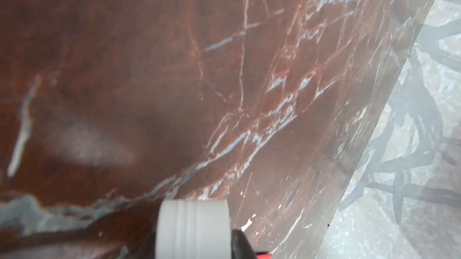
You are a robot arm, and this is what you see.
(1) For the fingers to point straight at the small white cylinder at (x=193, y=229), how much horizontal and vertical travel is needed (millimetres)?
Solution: left: 1mm and up: 20mm
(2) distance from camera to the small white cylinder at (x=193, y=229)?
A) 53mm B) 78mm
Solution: B)
